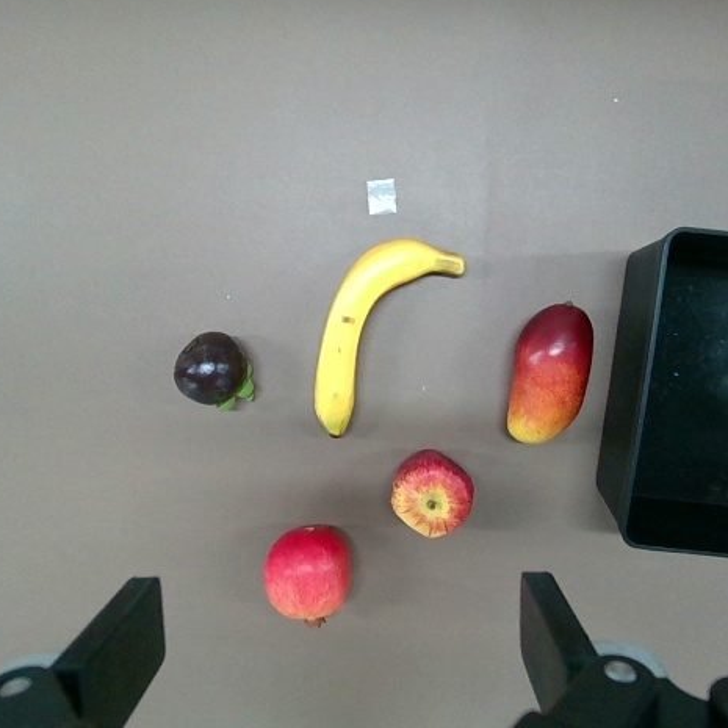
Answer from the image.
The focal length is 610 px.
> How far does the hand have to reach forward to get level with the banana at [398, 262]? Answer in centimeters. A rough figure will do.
35 centimeters
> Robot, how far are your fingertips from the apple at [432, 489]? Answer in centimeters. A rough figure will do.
34 centimeters
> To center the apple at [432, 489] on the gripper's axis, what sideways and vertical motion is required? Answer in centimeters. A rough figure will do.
right 5 centimeters, then down 7 centimeters
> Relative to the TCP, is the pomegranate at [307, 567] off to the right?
no
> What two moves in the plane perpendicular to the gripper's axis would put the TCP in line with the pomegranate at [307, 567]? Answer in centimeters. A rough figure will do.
left 5 centimeters, then down 14 centimeters
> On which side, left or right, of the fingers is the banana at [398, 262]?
right
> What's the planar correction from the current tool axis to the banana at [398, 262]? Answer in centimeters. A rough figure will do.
right 2 centimeters, then up 11 centimeters
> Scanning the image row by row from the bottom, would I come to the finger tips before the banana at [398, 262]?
yes
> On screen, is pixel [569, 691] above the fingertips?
no
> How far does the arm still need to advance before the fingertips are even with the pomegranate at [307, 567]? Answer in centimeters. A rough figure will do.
33 centimeters
